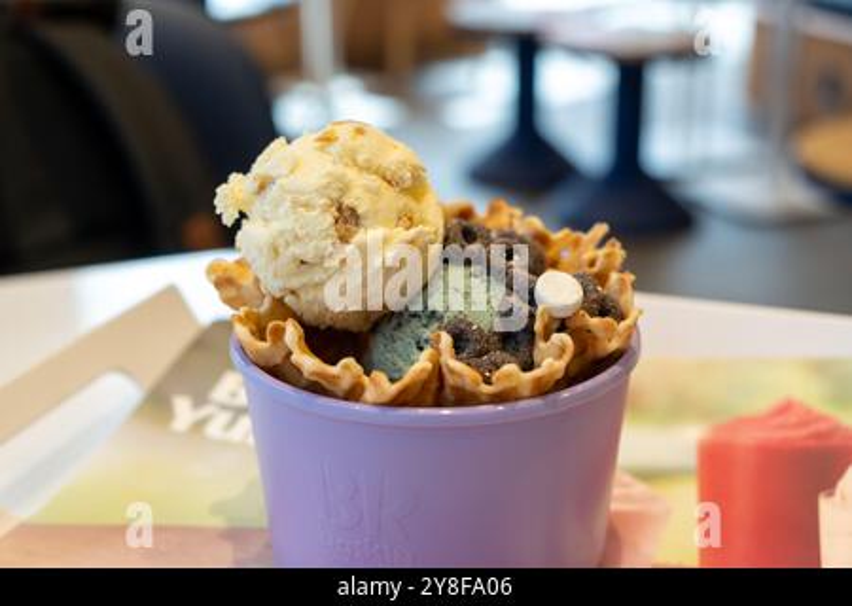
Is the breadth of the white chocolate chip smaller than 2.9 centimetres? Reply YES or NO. YES
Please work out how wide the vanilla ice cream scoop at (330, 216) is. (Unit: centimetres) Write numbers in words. five centimetres
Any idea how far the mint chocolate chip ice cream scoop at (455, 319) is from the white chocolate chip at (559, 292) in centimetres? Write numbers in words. three centimetres
